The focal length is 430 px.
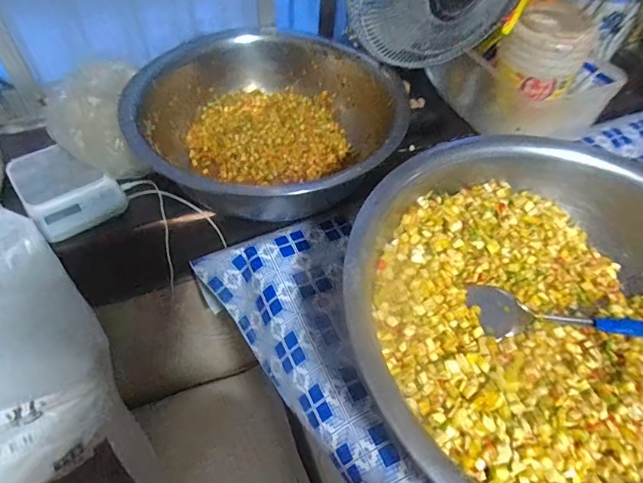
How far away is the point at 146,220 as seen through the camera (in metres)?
0.763

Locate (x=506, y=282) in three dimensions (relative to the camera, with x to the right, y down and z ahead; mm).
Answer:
(294, 66, 689)

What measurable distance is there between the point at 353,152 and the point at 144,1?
0.539 meters

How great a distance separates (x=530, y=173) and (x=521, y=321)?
0.267 metres

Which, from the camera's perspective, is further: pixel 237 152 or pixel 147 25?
pixel 147 25

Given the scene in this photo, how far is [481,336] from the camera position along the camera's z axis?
60.9cm

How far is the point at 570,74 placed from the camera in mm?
765

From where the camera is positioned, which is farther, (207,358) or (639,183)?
(207,358)

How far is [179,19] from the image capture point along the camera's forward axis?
0.938 meters

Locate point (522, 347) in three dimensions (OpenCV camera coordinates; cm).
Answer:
(27.8, 14.7, 59.8)

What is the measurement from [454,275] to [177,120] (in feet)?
1.868

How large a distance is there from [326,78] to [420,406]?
63.8cm

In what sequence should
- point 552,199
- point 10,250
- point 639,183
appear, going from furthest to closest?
1. point 552,199
2. point 639,183
3. point 10,250

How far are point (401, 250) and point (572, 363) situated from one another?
0.932 feet

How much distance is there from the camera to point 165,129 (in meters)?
0.769

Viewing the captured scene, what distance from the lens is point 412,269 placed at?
645 millimetres

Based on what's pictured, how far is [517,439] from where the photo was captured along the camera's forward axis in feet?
1.711

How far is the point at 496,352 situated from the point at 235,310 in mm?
410

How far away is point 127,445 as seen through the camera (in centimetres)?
85.3

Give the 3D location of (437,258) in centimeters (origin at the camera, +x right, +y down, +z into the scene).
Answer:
(17.7, 2.6, 65.9)

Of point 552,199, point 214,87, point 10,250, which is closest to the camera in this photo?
point 10,250

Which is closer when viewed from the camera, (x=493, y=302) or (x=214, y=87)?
(x=493, y=302)

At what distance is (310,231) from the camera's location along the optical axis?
0.738 m
